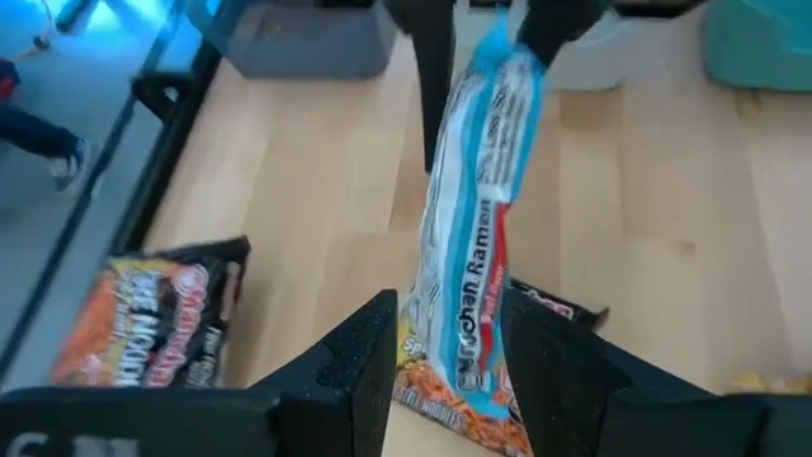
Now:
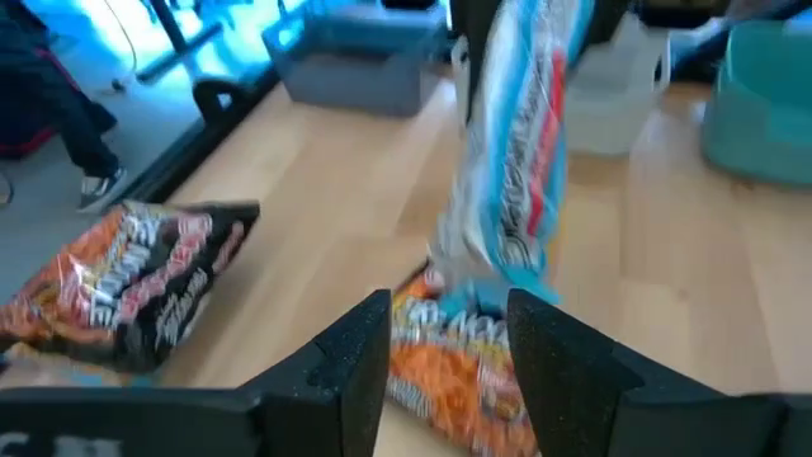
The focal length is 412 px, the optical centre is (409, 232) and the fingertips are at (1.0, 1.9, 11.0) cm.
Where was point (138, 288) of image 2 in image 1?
[160, 367]
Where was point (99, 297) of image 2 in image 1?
[126, 385]
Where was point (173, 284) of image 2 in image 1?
[190, 349]
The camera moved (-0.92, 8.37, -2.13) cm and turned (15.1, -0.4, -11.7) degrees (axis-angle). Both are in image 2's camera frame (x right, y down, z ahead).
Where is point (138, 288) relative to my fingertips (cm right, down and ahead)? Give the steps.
Same point in image 1: (160, 367)
Lens distortion: small
With the camera's turn undone = (160, 367) rotated by (-15.1, 0.4, 11.7) degrees = (99, 437)
Parallax in y = 437 - 288 = 149 px
Pixels from centre = 437 - 232 = 205 px
Depth = (focal length * move down - pixels from centre * move ahead) / parallax = (412 * 8.37 - 205 * (-2.13)) / 149 = (3448.44 - (-436.65)) / 149 = 3885.09 / 149 = 26.1 cm
Right of the camera ≈ -17.4 cm
Down from the camera ≈ 3.6 cm
Offset = (right, down, depth) - fingertips = (-17.4, 3.6, 26.1) - (1.0, 1.9, 11.0) = (-18.4, 1.7, 15.1) cm
Would closing now pinch that exact spot? no
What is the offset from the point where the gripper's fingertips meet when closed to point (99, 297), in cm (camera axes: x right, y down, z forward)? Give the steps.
Same point in image 1: (126, 385)
Lens distortion: small
With the camera's turn undone = (126, 385) rotated by (-15.1, 0.4, 11.7) degrees = (55, 450)
Parallax in y = 450 - 297 = 153 px
Pixels from centre = 450 - 232 = 218 px
Depth = (focal length * move down - pixels from centre * move ahead) / parallax = (412 * 8.37 - 218 * (-2.13)) / 153 = (3448.44 - (-464.34)) / 153 = 3912.78 / 153 = 25.6 cm
Right of the camera ≈ -19.5 cm
Down from the camera ≈ 4.1 cm
Offset = (right, down, depth) - fingertips = (-19.5, 4.1, 25.6) - (1.0, 1.9, 11.0) = (-20.5, 2.2, 14.6) cm
Would closing now pinch that exact spot? no
